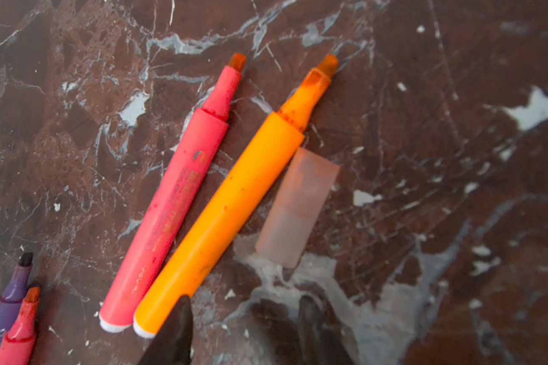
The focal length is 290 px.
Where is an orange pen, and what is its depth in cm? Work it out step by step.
Pixel: (278, 139)
Edges: (140, 335), (335, 57)
Apparent size = sqrt((335 - 140)**2 + (335 - 57)**2) = 340 px
Real size ~ 12.2 cm
Depth = focal length * real size / apparent size = 290 * 12.2 / 340 = 10.4 cm
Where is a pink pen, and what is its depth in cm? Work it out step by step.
Pixel: (205, 132)
Edges: (109, 331), (242, 55)
Apparent size = sqrt((242 - 109)**2 + (331 - 55)**2) = 306 px
Real size ~ 12.3 cm
Depth = focal length * real size / apparent size = 290 * 12.3 / 306 = 11.7 cm
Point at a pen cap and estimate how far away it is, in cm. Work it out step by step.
Pixel: (309, 179)
Edges: (272, 261), (319, 156)
Apparent size = sqrt((319 - 272)**2 + (261 - 156)**2) = 115 px
Real size ~ 4.0 cm
Depth = focal length * real size / apparent size = 290 * 4.0 / 115 = 10.1 cm
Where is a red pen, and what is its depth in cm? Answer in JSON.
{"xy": [19, 339], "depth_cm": 15.5}
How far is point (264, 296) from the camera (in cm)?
10.5
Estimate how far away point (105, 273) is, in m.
0.145
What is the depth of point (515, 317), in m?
0.073
